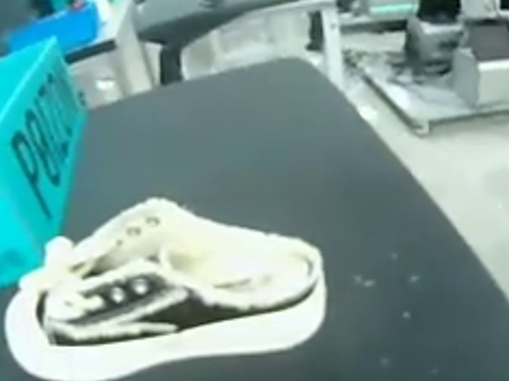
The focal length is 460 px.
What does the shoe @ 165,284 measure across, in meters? 0.120 m
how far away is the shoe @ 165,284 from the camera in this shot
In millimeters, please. 279 mm
